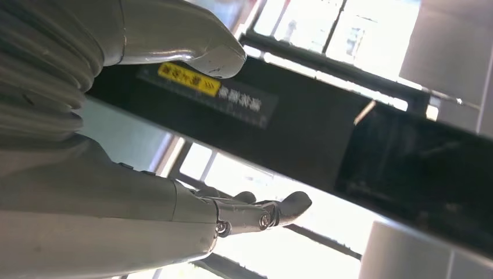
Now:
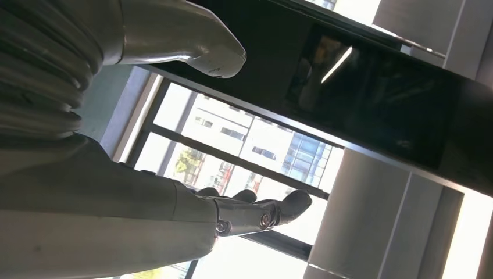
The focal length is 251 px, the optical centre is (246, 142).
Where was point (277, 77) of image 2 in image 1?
[327, 150]
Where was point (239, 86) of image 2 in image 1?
[288, 160]
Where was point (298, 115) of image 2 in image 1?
[353, 193]
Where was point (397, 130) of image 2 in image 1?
[471, 213]
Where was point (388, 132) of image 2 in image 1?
[460, 214]
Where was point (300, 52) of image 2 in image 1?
[352, 126]
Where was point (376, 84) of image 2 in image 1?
[439, 160]
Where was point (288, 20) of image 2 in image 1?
[337, 94]
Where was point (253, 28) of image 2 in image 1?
[301, 101]
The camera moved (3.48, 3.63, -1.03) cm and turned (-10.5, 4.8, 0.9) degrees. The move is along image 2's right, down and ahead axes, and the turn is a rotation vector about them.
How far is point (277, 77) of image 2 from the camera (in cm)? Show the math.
Same point in image 1: (327, 150)
Lens distortion: small
Without the rotation = (327, 150) rotated by (10.5, -4.8, -0.9) degrees = (305, 103)
Parallax in x = 305 - 277 = 28 px
Pixels from centre = 305 - 246 = 59 px
Depth = (focal length * move right - pixels from centre * move ahead) / parallax = (251 * 3.48 - 59 * (-1.03)) / 28 = (873.48 - (-60.77)) / 28 = 934.25 / 28 = 33.4 cm
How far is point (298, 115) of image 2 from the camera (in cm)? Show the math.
Same point in image 1: (353, 193)
Lens distortion: small
Without the rotation = (353, 193) rotated by (10.5, -4.8, -0.9) degrees = (328, 144)
Parallax in x = 328 - 298 = 30 px
Pixels from centre = 328 - 246 = 82 px
Depth = (focal length * move right - pixels from centre * move ahead) / parallax = (251 * 3.48 - 82 * (-1.03)) / 30 = (873.48 - (-84.46)) / 30 = 957.94 / 30 = 31.9 cm
